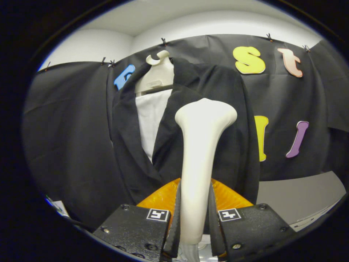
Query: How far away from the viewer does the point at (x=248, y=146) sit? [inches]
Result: 8.6
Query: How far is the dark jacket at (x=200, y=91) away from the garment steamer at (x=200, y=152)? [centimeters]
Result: 15.8
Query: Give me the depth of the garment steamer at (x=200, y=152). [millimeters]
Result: 120
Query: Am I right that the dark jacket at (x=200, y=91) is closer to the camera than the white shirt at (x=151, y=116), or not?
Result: yes
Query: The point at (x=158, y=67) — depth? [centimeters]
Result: 28.1
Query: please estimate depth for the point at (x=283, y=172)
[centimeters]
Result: 46.1
